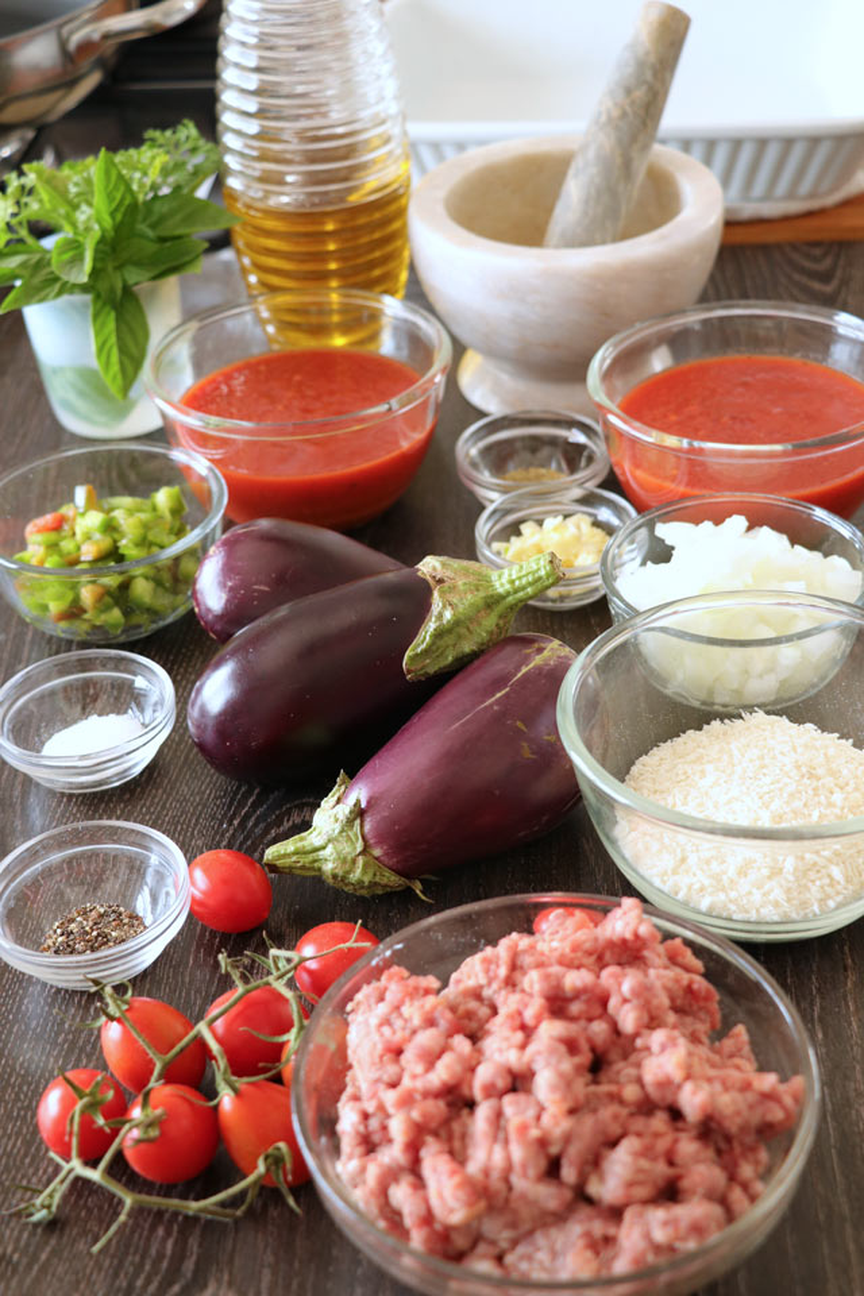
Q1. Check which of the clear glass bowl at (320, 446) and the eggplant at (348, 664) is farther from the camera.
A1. clear glass bowl

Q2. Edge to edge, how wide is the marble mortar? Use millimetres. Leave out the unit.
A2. 144

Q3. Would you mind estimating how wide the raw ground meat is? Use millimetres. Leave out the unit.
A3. 141

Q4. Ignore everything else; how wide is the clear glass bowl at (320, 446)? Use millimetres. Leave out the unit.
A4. 131

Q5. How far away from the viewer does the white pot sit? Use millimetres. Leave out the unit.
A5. 1034

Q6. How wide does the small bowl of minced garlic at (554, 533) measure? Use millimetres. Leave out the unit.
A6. 59

